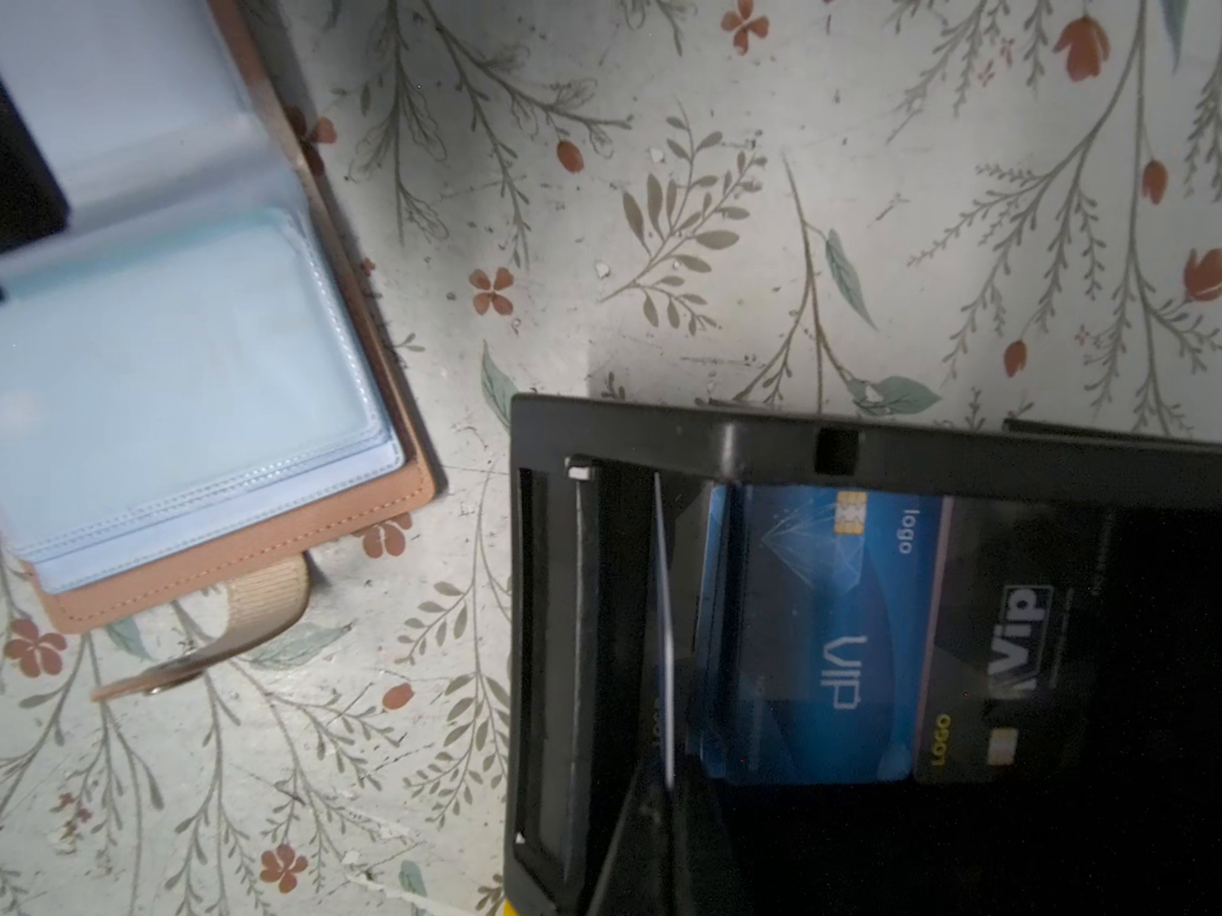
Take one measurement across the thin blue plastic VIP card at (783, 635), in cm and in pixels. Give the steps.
Physical size: about 6.5 cm
Edge pixels: (698, 628), (924, 648)
Apparent size = sqrt((924 - 698)^2 + (648 - 628)^2) = 227 px
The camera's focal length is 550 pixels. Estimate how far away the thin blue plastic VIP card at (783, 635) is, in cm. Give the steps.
Depth = focal length * physical size / apparent size = 550 * 6.5 / 227 = 15.7 cm
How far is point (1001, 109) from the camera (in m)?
0.153
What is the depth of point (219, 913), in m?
0.166
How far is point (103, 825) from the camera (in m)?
0.158
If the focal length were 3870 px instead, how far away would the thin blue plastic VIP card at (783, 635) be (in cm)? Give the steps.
Depth = focal length * physical size / apparent size = 3870 * 6.5 / 227 = 110.8 cm
